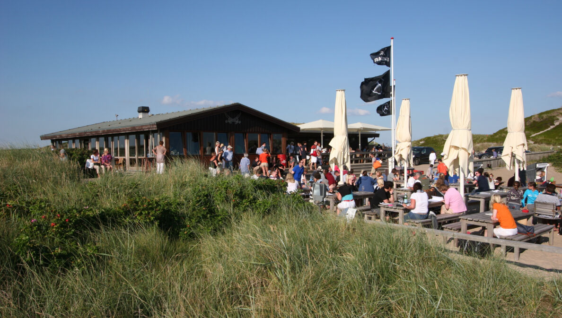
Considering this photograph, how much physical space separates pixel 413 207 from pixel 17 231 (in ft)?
21.9

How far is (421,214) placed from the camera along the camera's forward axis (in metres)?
7.51

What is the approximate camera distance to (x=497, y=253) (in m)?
5.46

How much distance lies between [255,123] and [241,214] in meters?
11.7

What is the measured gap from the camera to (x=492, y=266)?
169 inches

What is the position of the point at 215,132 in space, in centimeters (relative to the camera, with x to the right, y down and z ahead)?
(-290, -117, 1684)

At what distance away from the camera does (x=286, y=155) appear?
64.8 ft

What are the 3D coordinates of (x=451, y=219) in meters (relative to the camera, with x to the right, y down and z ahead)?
(3.42, 1.21, 7.71)

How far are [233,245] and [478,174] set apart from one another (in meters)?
8.88

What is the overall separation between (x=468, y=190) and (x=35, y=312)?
37.9ft

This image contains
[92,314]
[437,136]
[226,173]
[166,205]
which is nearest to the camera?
[92,314]

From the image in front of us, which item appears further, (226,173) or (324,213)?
(226,173)

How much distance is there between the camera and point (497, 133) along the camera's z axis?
60.0 meters

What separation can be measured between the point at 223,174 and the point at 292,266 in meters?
5.28

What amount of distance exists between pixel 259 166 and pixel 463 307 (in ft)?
37.7

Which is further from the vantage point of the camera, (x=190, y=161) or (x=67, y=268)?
(x=190, y=161)

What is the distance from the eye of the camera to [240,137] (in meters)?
17.8

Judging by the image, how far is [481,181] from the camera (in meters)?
11.1

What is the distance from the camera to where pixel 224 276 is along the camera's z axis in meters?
4.50

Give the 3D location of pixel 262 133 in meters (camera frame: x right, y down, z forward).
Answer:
(-0.90, -1.25, 18.45)

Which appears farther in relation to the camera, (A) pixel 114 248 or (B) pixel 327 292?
(A) pixel 114 248

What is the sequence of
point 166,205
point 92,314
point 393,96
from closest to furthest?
point 92,314 → point 166,205 → point 393,96

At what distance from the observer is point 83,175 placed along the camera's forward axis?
8742 millimetres
